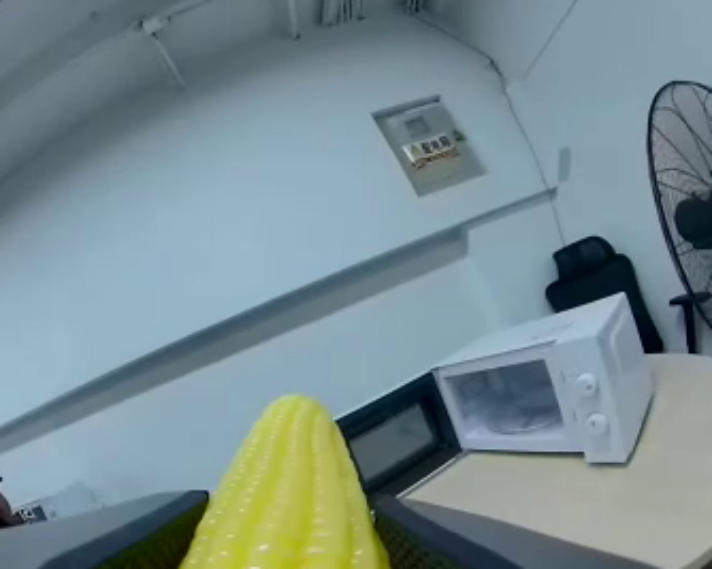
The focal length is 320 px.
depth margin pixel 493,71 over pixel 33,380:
72 cm
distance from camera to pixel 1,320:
126 cm
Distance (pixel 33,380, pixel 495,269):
268 cm
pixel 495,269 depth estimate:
172 cm
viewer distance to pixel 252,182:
161 cm
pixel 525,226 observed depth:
177 cm
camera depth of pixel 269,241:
155 cm
